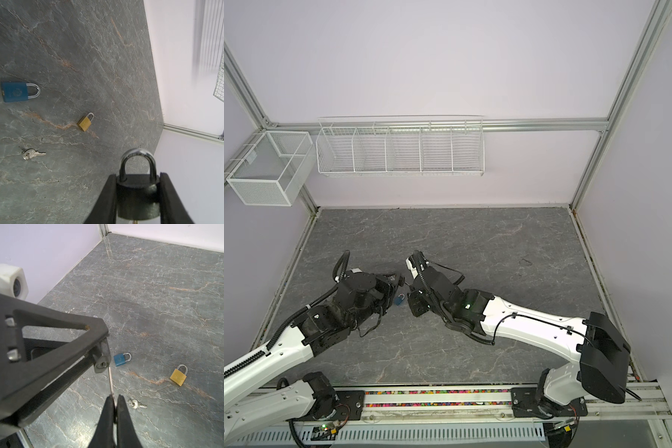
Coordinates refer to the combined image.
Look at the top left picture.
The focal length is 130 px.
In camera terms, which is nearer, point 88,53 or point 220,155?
point 88,53

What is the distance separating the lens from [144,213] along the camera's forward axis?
0.059 m

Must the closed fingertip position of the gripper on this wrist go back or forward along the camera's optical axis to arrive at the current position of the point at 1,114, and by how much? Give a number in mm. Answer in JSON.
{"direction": "forward", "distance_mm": 108}

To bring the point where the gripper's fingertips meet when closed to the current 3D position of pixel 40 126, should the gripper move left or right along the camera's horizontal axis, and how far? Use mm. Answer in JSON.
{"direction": "left", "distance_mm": 133}

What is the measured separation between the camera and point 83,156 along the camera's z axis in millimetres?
321

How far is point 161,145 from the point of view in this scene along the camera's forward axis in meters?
0.805

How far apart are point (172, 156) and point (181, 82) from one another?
440mm

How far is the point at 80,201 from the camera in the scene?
13.26 inches

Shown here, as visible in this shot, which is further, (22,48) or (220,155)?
(220,155)

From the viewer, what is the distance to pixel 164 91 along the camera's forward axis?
0.674 m

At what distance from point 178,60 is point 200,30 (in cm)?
13.0

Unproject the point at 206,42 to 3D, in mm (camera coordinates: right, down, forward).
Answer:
(352, -243, 410)

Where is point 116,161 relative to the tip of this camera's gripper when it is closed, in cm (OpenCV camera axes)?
(0.1, 10.9, 34.1)

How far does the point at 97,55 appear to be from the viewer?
0.302 meters

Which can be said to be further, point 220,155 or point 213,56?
point 220,155

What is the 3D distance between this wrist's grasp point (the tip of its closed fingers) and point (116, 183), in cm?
2.0

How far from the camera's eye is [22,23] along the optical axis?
20.0 cm

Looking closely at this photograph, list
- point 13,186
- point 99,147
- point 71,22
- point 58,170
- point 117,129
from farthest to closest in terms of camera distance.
point 117,129
point 99,147
point 58,170
point 71,22
point 13,186

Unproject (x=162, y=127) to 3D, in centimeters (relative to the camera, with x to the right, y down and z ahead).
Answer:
(36.0, 10.1, 83.1)

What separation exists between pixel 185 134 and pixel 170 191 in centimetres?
88.0

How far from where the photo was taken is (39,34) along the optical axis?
0.705 feet

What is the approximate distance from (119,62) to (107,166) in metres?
0.298

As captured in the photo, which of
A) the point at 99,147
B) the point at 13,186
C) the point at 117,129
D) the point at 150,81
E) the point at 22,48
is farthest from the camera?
the point at 150,81

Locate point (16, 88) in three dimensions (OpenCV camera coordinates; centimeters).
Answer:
(-12.5, -3.0, 19.8)

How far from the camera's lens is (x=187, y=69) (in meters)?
0.517

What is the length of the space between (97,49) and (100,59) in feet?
0.066
